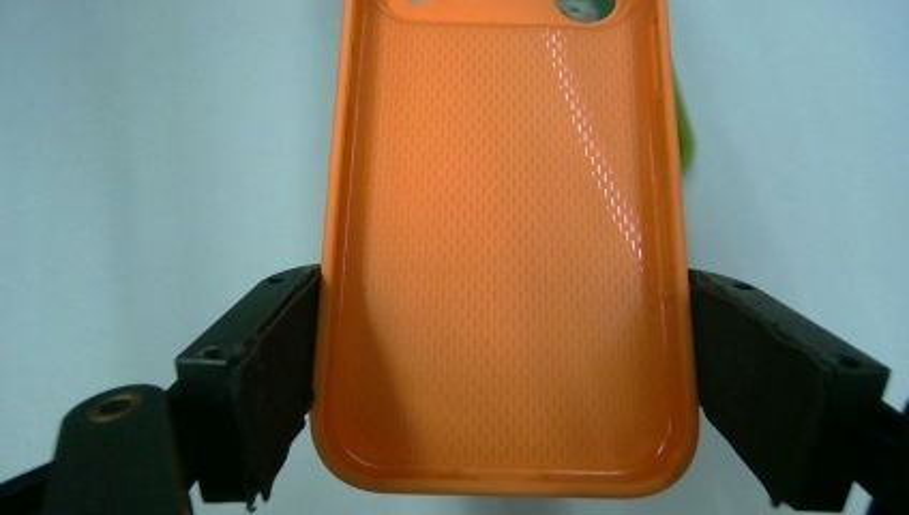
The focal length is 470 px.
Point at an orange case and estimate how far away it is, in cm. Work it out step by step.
Location: (507, 361)
Edges: (324, 247), (682, 247)
Size in the image = 682 - 324 = 358 px
Real size: about 6.6 cm
Distance from the camera = focal length * real size / size in the image = 470 * 6.6 / 358 = 8.7 cm
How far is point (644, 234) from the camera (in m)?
0.09
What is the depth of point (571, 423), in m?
0.08
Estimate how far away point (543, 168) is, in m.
0.09
